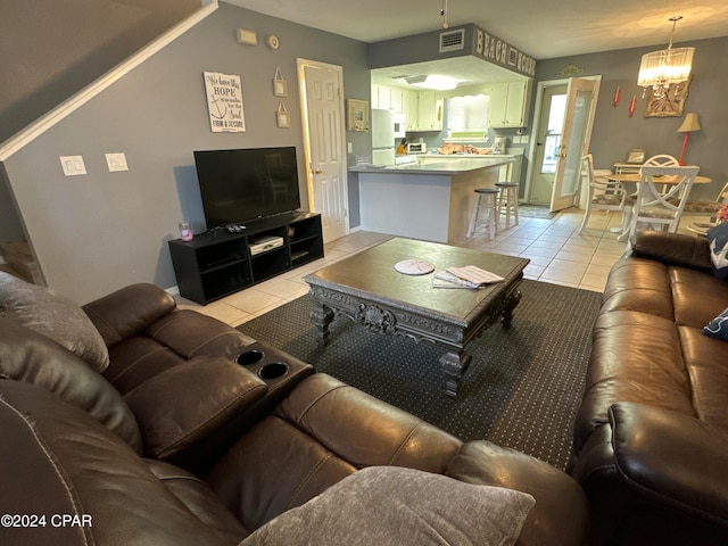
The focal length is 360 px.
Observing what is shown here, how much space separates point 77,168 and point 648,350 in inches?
138

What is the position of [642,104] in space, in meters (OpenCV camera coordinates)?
(4.24, -2.57, 5.50)

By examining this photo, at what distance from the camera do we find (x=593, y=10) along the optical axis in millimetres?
3617

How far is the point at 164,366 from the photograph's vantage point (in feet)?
4.72

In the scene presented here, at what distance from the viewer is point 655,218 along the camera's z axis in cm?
392

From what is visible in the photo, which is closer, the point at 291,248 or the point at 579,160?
the point at 291,248

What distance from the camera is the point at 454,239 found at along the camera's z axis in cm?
463

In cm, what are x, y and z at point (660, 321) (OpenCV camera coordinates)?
(134, 22, 163)

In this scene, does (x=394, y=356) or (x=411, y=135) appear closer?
(x=394, y=356)

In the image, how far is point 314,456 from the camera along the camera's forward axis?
1006 mm

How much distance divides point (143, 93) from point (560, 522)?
11.4 ft

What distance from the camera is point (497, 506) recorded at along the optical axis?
0.48 metres

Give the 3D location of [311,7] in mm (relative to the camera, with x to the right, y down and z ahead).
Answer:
(-484, -2431, 3303)

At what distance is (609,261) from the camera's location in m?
3.80

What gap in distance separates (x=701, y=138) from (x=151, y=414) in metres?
7.30

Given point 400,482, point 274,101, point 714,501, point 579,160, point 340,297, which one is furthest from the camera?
point 579,160

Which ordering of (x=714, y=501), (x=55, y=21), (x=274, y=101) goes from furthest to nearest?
(x=274, y=101) → (x=55, y=21) → (x=714, y=501)

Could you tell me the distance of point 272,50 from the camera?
3.56 m

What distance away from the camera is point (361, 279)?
6.99ft

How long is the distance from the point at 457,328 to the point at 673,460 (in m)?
0.96

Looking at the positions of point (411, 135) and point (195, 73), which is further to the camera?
point (411, 135)

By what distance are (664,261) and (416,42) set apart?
3523 mm

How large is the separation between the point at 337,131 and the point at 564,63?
4203 millimetres
